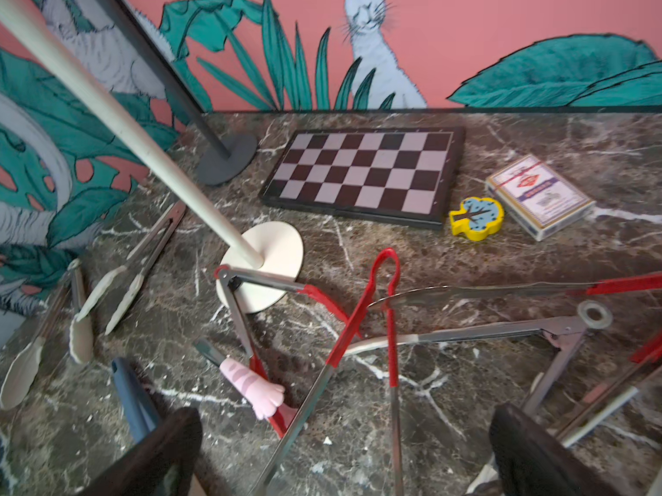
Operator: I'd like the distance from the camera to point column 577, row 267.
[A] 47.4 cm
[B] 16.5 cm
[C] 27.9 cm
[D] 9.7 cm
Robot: C
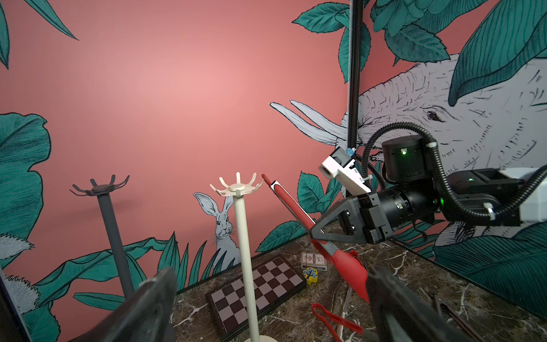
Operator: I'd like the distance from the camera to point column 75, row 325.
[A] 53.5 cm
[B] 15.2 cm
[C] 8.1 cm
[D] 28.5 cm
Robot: A
